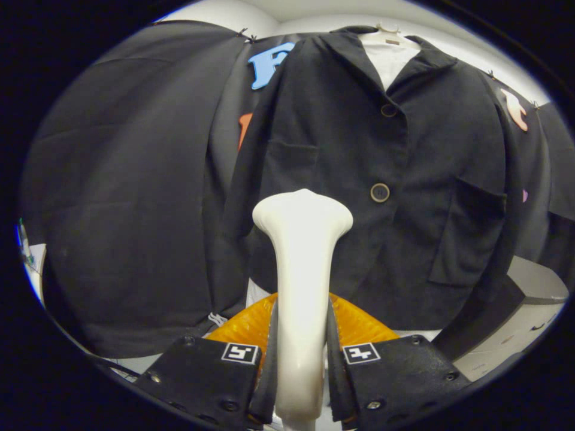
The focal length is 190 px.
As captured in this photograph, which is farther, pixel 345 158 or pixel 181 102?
pixel 181 102

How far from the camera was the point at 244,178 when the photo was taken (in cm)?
31.9

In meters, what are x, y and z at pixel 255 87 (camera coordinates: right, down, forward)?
(-0.158, -0.636, 0.650)

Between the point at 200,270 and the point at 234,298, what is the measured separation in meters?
0.24

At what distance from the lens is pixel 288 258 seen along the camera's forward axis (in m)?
0.12

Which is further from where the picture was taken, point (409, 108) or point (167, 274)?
point (167, 274)

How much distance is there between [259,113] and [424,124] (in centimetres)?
27.2

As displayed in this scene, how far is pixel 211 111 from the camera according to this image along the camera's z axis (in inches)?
26.37

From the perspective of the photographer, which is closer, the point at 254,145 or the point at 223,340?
the point at 223,340

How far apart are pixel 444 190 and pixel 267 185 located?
10.04 inches

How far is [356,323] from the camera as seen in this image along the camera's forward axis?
8.8 cm

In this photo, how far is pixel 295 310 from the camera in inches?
4.01

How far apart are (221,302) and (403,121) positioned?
3.485 feet

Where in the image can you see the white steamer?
(302, 251)

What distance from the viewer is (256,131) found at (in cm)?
30.2

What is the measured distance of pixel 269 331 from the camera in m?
0.09

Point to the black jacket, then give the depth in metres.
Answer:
(396,197), 0.208 metres

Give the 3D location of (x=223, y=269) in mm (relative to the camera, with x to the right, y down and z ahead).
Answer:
(-303, 284, 828)

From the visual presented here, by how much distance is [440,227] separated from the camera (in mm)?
190
